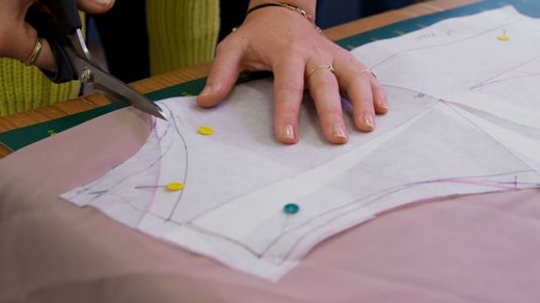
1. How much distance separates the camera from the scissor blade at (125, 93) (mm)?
777 mm
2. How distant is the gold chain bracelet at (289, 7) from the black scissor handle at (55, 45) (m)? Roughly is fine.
0.20 m
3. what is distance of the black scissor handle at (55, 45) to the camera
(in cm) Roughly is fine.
79 cm
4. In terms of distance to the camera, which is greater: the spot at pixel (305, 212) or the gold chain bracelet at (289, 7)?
the gold chain bracelet at (289, 7)
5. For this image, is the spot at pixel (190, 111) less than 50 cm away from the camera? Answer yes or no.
no
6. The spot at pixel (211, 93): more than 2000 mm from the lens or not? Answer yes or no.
no
